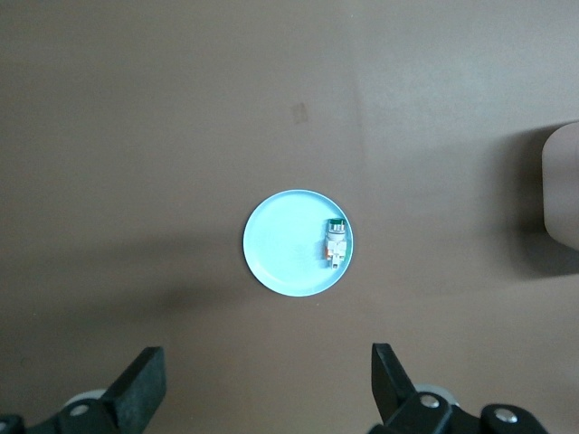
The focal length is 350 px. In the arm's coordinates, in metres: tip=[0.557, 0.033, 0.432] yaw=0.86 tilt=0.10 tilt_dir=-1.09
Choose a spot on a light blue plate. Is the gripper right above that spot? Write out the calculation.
Light blue plate: pixel (284, 237)
Going straight down, the gripper lands at: (296, 211)
Error right in the picture ≈ -0.020 m
Error up in the picture ≈ -0.045 m
Picture right, in the arm's axes = (cos(yaw), sin(yaw)) = (cos(0.86), sin(0.86)) = (0.652, 0.758)
Picture up, in the arm's axes = (-sin(yaw), cos(yaw)) = (-0.758, 0.652)
Move = error right × picture right + error up × picture up = -0.020 × (0.652, 0.758) + (-0.045) × (-0.758, 0.652) = (0.021, -0.044) m
Target = tip + move = (0.557, 0.033) + (0.021, -0.044) = (0.578, -0.011) m
Distance to move = √(0.021² + (-0.044)²) = 0.049 m
Lined up (within 0.02 m)? 0.049 ≥ 0.02, so no
